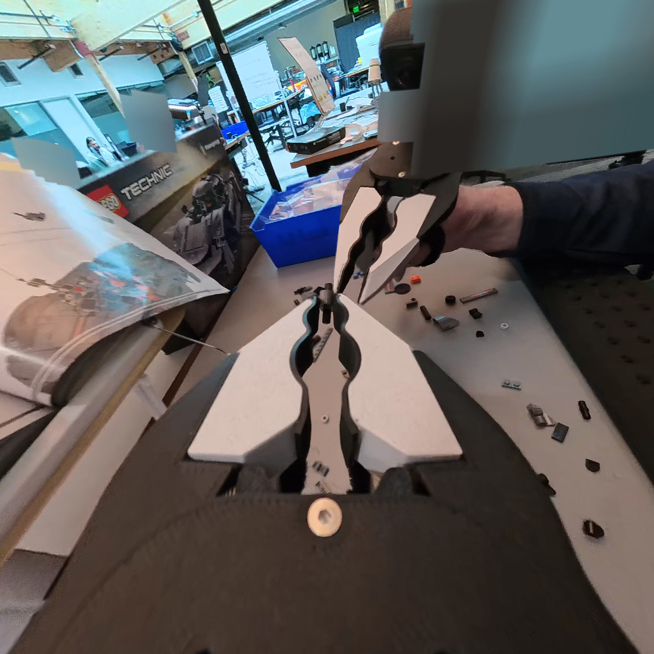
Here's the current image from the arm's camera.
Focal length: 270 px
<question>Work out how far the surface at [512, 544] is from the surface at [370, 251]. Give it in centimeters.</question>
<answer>23.6 centimeters</answer>
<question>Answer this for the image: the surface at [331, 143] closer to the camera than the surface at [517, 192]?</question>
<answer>no</answer>
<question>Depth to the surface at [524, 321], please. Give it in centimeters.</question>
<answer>32.7 centimeters</answer>
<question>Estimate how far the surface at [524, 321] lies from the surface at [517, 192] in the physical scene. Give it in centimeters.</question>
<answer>14.5 centimeters</answer>
